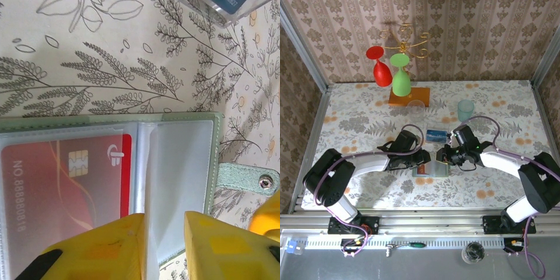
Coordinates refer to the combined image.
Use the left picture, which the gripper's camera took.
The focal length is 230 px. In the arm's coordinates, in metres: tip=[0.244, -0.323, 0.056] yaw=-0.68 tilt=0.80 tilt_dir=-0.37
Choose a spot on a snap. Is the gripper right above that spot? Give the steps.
Snap: pixel (265, 183)
Going straight down, the gripper lands at: (122, 198)
Offset right in the image ≈ 0.111 m
Offset up in the image ≈ -0.018 m (measured in the arm's xy plane; from this camera angle, the point appears above the landing spot)
Image right, in the arm's axes = (cos(yaw), sin(yaw)) = (cos(-0.68), sin(-0.68)) = (0.778, -0.629)
Image up, in the arm's axes = (-sin(yaw), cos(yaw)) = (0.629, 0.778)
Move = offset right × image right + offset up × image up = 0.111 × (0.778, -0.629) + (-0.018) × (0.629, 0.778) = (0.075, -0.084) m
New position = tip + move = (0.244, -0.323) + (0.075, -0.084) = (0.319, -0.407) m
Distance to move = √(0.075² + (-0.084)²) = 0.113 m
Lined up (within 0.02 m)? 0.113 ≥ 0.02, so no
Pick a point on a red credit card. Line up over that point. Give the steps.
Red credit card: pixel (60, 181)
Going straight down, the gripper lands at: (122, 198)
Offset right in the image ≈ -0.029 m
Offset up in the image ≈ 0.019 m
Image right, in the arm's axes = (cos(yaw), sin(yaw)) = (cos(-0.68), sin(-0.68)) = (0.778, -0.629)
Image up, in the arm's axes = (-sin(yaw), cos(yaw)) = (0.629, 0.778)
Move = offset right × image right + offset up × image up = -0.029 × (0.778, -0.629) + 0.019 × (0.629, 0.778) = (-0.011, 0.033) m
New position = tip + move = (0.244, -0.323) + (-0.011, 0.033) = (0.233, -0.290) m
Distance to move = √((-0.011)² + 0.033²) = 0.035 m
Lined up before moving (within 0.02 m)? 0.035 ≥ 0.02, so no
